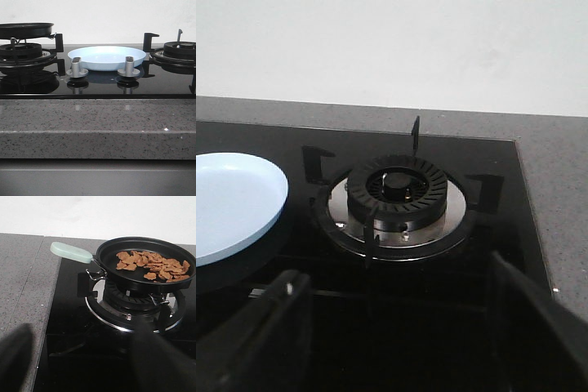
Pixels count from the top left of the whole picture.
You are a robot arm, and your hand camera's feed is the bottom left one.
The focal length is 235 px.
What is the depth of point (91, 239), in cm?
65.3
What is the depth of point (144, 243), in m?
0.457
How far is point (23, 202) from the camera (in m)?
0.600
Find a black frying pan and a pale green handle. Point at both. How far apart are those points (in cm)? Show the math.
Black frying pan: pixel (146, 267), depth ≈ 39.8 cm
Pale green handle: pixel (71, 253), depth ≈ 33.5 cm
Offset in the image plane ≈ 12.2 cm
Depth offset = 39.8 - 33.5 = 6.3 cm
Distance = √(offset in the image plane² + depth offset²) = √(12.2² + 6.3²) = 13.7 cm
